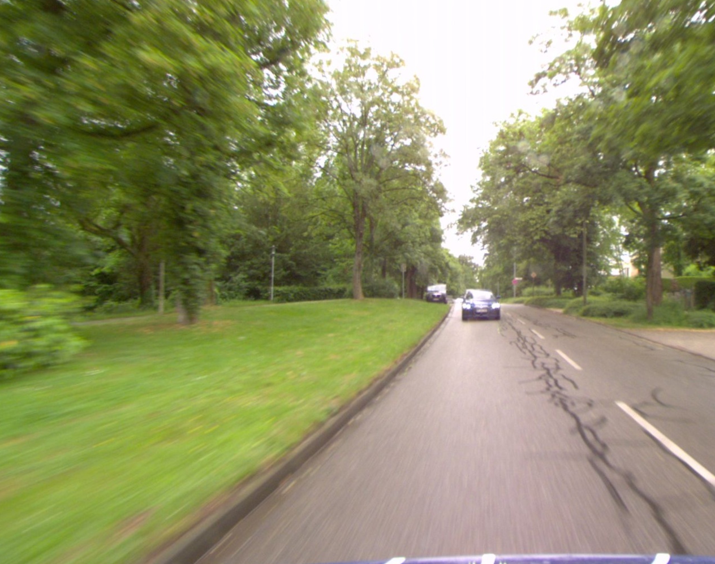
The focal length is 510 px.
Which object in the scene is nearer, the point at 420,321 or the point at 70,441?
the point at 70,441

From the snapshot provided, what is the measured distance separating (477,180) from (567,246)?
866 centimetres

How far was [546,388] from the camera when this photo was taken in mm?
8202

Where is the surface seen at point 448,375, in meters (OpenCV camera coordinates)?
(1.89, 1.88, 10.17)

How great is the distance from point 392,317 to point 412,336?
742 cm

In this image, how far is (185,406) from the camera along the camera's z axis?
7.42 meters

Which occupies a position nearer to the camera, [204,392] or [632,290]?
[204,392]

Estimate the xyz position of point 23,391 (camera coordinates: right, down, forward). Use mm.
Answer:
(-4466, 1564, 8670)

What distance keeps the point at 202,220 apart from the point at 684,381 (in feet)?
44.2

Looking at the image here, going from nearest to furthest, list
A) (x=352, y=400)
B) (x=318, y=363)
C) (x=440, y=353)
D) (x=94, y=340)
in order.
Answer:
(x=352, y=400) → (x=318, y=363) → (x=440, y=353) → (x=94, y=340)

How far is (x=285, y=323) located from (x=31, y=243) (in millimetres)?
8267

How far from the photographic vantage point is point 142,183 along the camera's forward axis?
58.4 ft

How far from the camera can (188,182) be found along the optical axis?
1620 centimetres

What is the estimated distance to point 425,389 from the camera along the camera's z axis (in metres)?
8.99

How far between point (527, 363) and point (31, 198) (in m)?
10.5

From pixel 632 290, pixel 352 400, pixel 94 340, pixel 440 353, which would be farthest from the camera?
pixel 632 290

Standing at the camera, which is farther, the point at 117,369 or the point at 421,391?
the point at 117,369

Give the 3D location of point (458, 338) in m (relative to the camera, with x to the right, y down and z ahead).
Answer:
(3.48, 1.90, 16.95)

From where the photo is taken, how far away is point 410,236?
1428 inches

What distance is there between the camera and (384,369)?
9.97 metres

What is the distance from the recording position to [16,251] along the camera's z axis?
11.9m

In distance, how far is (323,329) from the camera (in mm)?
17438

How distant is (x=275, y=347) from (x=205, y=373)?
3562mm
